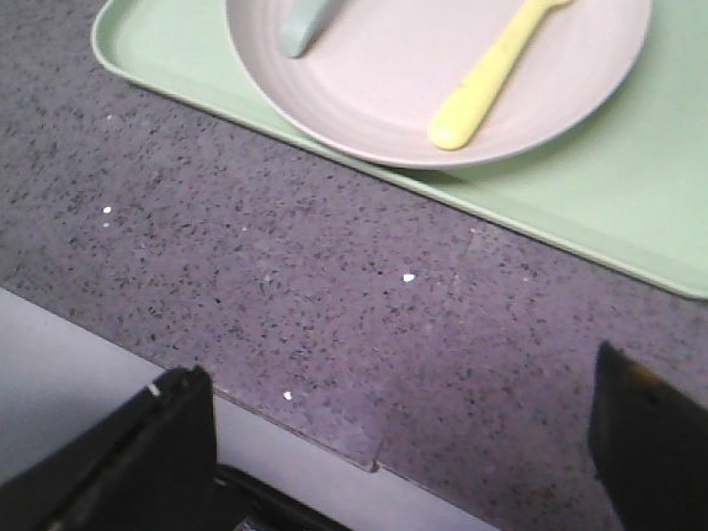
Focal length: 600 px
The light green tray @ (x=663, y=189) lies to the gripper's right.
Getting the TCP in line with the plate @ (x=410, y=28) takes 0.9 cm right and 6.3 cm up.
Along the tool axis, the light green tray sits beyond the tool tip by 19.7 cm.
The camera is separated from the plate by 35.1 cm.
